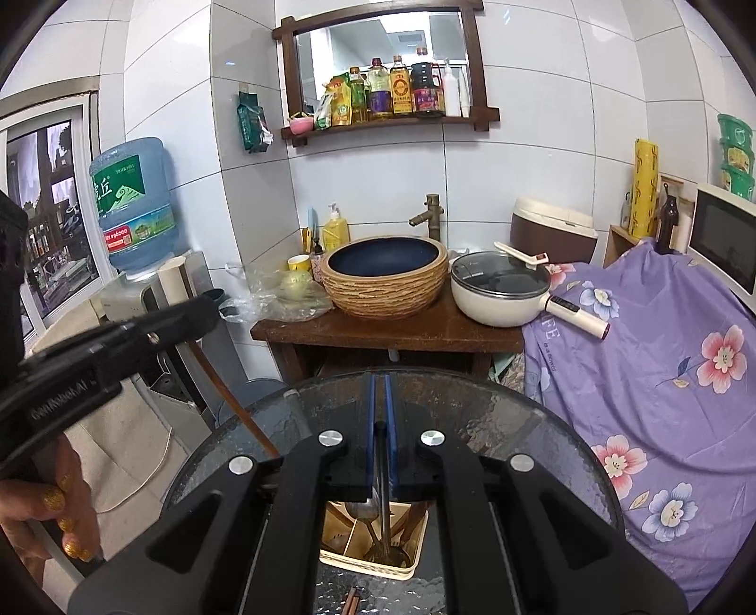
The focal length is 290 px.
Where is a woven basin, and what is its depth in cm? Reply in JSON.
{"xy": [379, 278], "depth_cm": 72.4}
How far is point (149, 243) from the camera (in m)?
0.636
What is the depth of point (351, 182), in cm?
102.9
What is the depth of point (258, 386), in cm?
100.7
